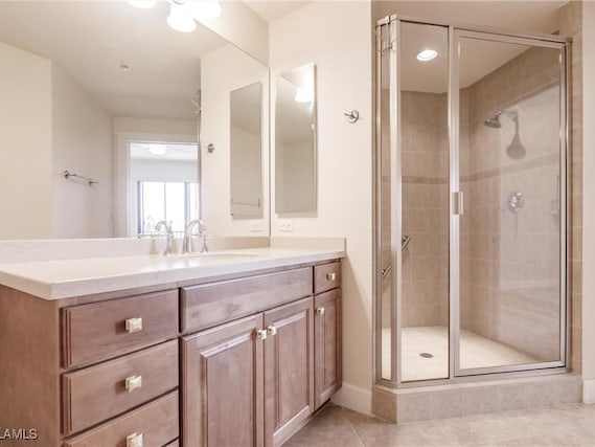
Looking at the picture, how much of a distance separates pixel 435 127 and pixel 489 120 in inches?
21.2

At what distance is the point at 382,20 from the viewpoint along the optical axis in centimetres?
180

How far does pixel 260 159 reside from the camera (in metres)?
2.28

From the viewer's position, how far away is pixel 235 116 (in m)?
2.13

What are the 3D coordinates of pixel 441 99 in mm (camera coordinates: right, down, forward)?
(906, -775, 2049)

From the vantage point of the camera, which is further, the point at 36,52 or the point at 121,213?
the point at 121,213

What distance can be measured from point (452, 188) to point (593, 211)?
2.83 feet

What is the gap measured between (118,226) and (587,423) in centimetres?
253

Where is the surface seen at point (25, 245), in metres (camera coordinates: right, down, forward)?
(-0.96, 0.08, 1.16)

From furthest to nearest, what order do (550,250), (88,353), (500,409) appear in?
1. (550,250)
2. (500,409)
3. (88,353)

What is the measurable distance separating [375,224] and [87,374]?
1.44 meters

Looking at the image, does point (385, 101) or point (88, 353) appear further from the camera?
point (385, 101)

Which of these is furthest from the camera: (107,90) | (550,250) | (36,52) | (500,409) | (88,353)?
(550,250)

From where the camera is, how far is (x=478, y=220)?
8.02 ft

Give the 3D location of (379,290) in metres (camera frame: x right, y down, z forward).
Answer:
(0.45, 0.37, 1.82)

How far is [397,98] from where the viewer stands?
1.77 metres

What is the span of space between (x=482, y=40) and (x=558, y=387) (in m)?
2.08

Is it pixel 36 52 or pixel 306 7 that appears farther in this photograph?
pixel 306 7

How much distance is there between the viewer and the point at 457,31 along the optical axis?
187cm

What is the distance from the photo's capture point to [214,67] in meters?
1.93

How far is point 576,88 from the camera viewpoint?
1948 millimetres

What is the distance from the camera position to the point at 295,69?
213cm

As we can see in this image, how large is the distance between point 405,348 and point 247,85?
201 centimetres
